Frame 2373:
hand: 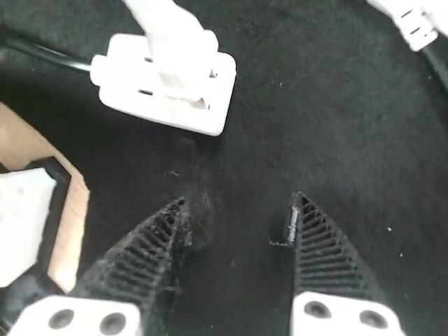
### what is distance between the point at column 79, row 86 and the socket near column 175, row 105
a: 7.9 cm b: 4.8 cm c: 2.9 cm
b

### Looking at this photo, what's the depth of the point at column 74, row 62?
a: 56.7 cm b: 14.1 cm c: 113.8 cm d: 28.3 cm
b

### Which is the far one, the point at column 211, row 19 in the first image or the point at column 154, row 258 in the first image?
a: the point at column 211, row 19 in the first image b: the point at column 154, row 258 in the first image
a

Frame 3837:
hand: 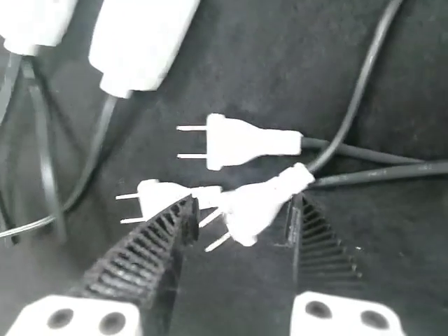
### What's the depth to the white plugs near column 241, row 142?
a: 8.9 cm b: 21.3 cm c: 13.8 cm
c

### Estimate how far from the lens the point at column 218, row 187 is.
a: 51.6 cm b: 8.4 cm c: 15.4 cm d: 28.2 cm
c

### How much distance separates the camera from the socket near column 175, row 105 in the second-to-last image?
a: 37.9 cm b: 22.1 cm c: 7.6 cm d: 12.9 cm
d

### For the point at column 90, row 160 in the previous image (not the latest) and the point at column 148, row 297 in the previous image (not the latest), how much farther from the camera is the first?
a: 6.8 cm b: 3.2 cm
a

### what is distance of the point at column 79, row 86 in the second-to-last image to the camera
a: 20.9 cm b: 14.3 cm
b

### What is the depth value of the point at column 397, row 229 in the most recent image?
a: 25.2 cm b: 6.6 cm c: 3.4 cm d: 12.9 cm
d

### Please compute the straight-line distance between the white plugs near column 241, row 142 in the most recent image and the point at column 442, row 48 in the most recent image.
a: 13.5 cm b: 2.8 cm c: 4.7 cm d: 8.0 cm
d

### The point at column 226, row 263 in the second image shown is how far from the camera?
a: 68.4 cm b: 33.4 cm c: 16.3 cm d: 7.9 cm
c

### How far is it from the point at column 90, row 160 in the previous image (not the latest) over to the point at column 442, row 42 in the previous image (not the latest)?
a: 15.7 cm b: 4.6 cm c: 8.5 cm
a

